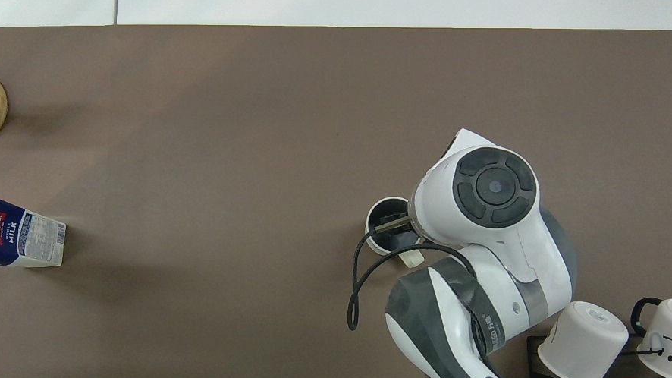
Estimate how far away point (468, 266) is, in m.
0.469
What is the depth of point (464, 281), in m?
0.462
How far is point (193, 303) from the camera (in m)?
0.848
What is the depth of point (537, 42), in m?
0.889
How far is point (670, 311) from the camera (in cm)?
71.7
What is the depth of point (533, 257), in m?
0.446
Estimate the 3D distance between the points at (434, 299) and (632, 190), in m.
0.596
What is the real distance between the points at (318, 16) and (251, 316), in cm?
53.1
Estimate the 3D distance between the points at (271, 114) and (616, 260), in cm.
61.8
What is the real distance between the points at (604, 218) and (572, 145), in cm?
13.4
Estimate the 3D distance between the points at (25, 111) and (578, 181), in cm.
94.0
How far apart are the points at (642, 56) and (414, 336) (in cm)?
74.7
